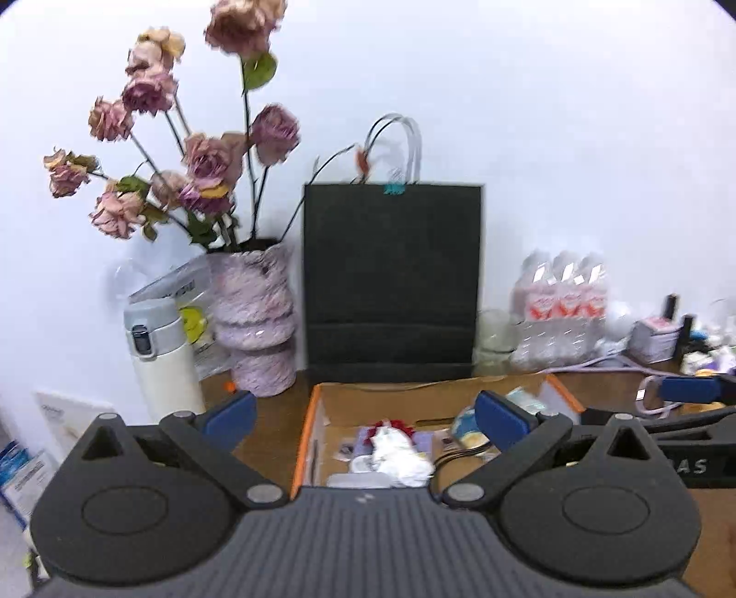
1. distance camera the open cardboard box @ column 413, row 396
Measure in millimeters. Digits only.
447
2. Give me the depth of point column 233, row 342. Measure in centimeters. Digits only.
48.2
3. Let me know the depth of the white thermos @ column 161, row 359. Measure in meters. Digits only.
0.266
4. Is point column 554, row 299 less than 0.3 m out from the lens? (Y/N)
N
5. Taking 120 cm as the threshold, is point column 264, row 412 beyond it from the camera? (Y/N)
N
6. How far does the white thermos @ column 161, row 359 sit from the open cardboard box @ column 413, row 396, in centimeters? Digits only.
31.4
